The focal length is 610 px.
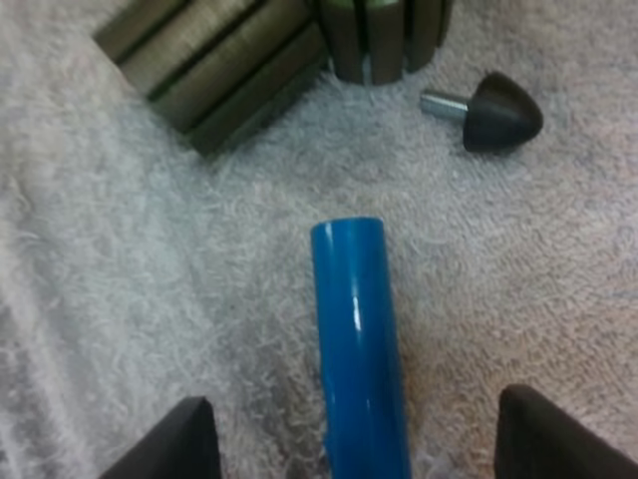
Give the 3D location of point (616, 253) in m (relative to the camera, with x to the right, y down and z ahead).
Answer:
(0.069, 0.001, 0.148)

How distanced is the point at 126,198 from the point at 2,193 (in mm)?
35

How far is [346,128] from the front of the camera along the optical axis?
0.527 ft

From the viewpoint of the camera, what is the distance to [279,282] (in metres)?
0.155

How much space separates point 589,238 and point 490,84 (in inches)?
1.75

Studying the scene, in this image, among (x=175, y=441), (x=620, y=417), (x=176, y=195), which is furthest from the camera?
(x=176, y=195)

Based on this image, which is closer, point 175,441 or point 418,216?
point 175,441

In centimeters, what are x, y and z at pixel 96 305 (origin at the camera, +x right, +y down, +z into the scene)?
(-6.1, 1.4, 15.9)

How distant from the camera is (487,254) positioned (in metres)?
0.151

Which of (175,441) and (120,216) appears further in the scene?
(120,216)

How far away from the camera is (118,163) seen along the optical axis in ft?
0.544

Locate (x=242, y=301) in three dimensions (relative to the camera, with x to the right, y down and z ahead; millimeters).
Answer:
(-23, 13, 156)

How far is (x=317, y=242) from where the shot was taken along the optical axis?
0.142 metres

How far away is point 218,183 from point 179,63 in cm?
3.7

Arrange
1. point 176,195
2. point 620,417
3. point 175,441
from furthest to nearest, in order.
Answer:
1. point 176,195
2. point 620,417
3. point 175,441

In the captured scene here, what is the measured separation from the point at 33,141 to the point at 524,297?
138 millimetres

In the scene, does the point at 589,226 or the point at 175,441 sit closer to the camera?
the point at 175,441

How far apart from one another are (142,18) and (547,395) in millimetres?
126

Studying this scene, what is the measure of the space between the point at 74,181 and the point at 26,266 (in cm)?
2.6

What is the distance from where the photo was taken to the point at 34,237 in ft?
0.540

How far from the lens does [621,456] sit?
0.253 ft

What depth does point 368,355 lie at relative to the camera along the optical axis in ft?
0.439

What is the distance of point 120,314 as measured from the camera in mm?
158
